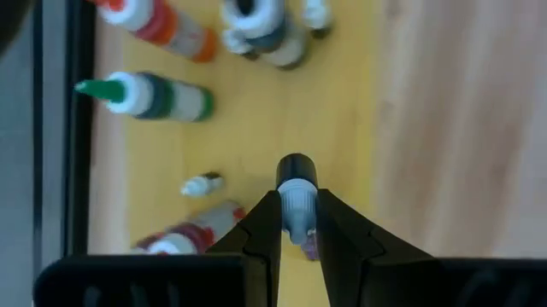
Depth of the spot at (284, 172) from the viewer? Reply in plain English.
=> From the viewpoint of this photo, the spot at (284, 172) is 11.6cm away.
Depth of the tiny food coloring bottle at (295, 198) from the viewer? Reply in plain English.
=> From the viewpoint of this photo, the tiny food coloring bottle at (295, 198) is 10.1cm away.
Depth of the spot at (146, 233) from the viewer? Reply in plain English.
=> From the viewpoint of this photo, the spot at (146, 233) is 30.1cm away.
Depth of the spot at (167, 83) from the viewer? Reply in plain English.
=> From the viewpoint of this photo, the spot at (167, 83) is 20.0cm away.
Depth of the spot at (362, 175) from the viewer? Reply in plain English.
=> From the viewpoint of this photo, the spot at (362, 175) is 22.9cm away.
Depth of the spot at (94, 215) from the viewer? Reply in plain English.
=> From the viewpoint of this photo, the spot at (94, 215) is 32.3cm away.
